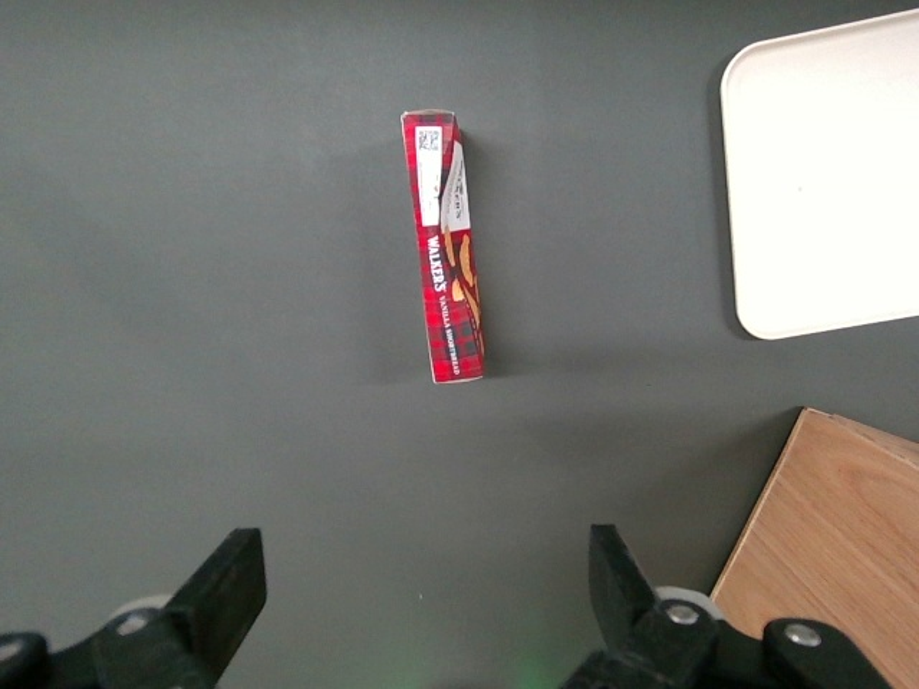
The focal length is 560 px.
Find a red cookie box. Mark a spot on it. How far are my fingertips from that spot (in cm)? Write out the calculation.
Where the fingertips would meet: at (422, 530), depth ≈ 16.3 cm
Red cookie box: at (445, 247), depth ≈ 43.9 cm
Forward = object depth − fingertip depth = 43.9 − 16.3 = 27.6 cm
Right of the fingertips ≈ -0.2 cm
Down from the fingertips ≈ -13.5 cm
Total distance = √(forward² + right² + down²) = √(27.6² + (-0.2)² + (-13.5)²) = 30.7 cm
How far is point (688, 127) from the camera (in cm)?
50.2
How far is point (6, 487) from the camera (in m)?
0.608
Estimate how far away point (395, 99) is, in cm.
50.5
